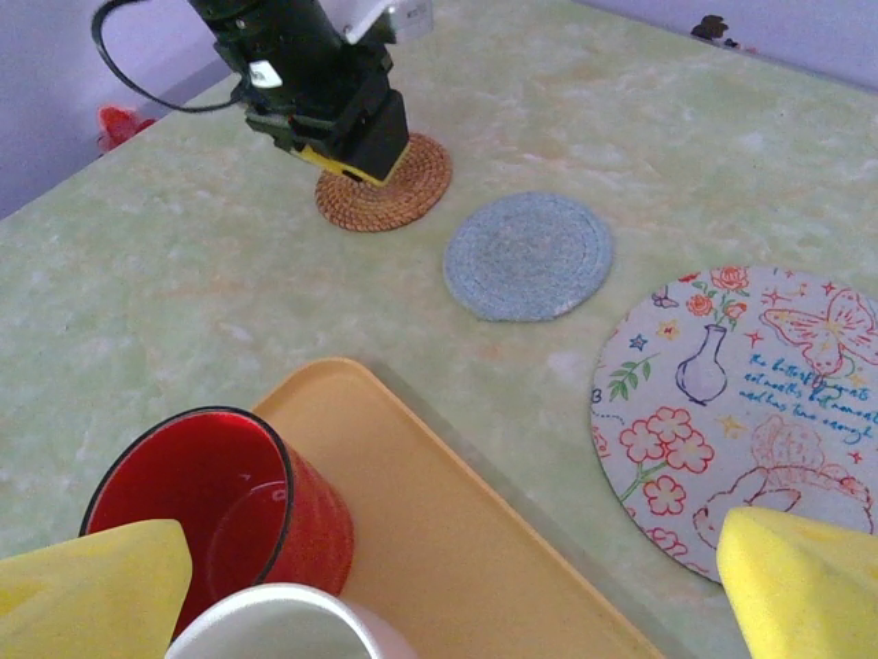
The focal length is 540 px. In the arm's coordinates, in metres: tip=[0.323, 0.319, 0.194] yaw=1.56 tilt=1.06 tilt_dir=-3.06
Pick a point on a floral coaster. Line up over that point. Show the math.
Floral coaster: pixel (755, 398)
Where the gripper would land: (521, 640)
Offset right in the picture ≈ 0.130 m
Offset up in the picture ≈ 0.103 m
Picture right, in the arm's axes = (cos(yaw), sin(yaw)) = (cos(1.56), sin(1.56)) = (0.011, 1.000)
Picture up, in the arm's axes = (-sin(yaw), cos(yaw)) = (-1.000, 0.011)
Move = offset right * picture right + offset up * picture up = 0.130 * (0.011, 1.000) + 0.103 * (-1.000, 0.011) = (-0.102, 0.131) m
Target = tip + move = (0.323, 0.319) + (-0.102, 0.131) = (0.221, 0.450) m
Distance to move = sqrt((-0.102)^2 + 0.131^2) = 0.166 m
Already lined up (within 0.02 m)? 0.166 >= 0.02, so no
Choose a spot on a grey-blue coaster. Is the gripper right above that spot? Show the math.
Grey-blue coaster: pixel (528, 254)
Where the gripper would land: (521, 640)
Offset right in the picture ≈ 0.027 m
Offset up in the picture ≈ 0.215 m
Picture right, in the arm's axes = (cos(yaw), sin(yaw)) = (cos(1.56), sin(1.56)) = (0.011, 1.000)
Picture up, in the arm's axes = (-sin(yaw), cos(yaw)) = (-1.000, 0.011)
Move = offset right * picture right + offset up * picture up = 0.027 * (0.011, 1.000) + 0.215 * (-1.000, 0.011) = (-0.215, 0.029) m
Target = tip + move = (0.323, 0.319) + (-0.215, 0.029) = (0.108, 0.348) m
Distance to move = sqrt((-0.215)^2 + 0.029^2) = 0.217 m
Lined up (within 0.02 m)? 0.217 >= 0.02, so no
